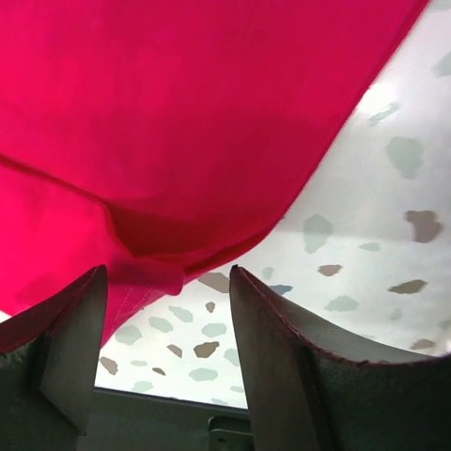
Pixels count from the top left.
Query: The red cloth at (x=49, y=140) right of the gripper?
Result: no
